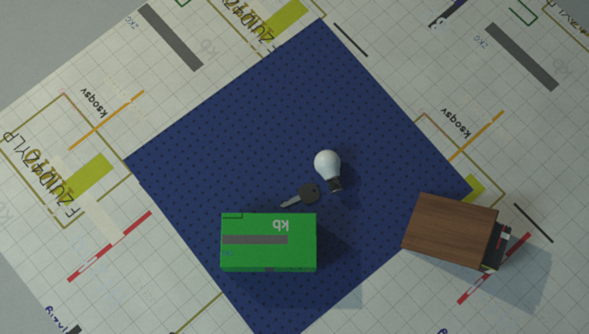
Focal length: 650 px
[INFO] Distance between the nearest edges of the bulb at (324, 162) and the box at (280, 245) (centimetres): 3.4
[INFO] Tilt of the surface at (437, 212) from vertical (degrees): 60
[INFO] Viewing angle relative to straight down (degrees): 15
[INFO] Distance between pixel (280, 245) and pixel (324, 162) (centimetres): 11.0
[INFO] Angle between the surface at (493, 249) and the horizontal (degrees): 0
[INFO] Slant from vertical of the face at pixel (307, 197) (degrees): 90
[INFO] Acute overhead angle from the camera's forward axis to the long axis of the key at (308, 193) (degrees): 63
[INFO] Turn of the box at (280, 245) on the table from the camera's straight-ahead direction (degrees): 88
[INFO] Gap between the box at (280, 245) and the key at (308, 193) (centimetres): 1.6
